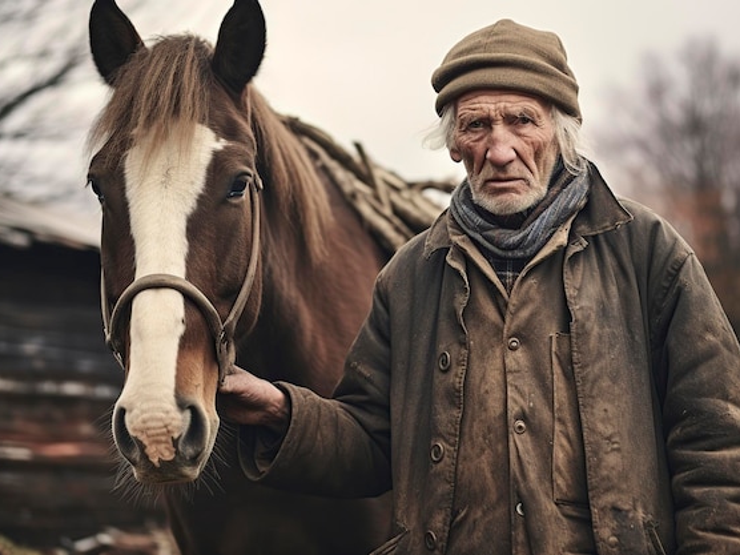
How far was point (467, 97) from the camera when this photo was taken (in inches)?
95.4

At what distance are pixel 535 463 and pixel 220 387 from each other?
755mm

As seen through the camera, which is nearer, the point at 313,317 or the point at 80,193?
the point at 313,317

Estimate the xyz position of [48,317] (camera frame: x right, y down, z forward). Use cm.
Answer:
(-224, 28, 726)

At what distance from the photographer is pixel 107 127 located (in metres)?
2.59

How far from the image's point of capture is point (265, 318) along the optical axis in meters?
3.06

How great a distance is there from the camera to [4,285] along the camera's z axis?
7.13m

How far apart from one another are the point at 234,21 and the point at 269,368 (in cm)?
101

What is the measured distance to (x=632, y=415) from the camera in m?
2.22

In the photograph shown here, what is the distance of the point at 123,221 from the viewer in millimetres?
2435

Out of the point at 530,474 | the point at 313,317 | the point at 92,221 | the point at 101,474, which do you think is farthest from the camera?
the point at 92,221

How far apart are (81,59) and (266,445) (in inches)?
466

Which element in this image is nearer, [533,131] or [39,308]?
[533,131]

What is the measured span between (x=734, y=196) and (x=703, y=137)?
3646 mm

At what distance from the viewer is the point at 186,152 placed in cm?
249

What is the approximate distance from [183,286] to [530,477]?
855 millimetres

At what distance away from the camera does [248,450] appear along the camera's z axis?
2629mm

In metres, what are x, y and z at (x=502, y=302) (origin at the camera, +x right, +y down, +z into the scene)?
(0.30, 0.06, 2.37)

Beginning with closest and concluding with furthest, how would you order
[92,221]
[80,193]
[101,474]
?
[101,474]
[92,221]
[80,193]

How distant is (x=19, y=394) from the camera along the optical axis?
7.05 meters

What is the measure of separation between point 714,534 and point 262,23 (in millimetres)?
1704

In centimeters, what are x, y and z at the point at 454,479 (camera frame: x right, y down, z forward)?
(19, 45, 231)
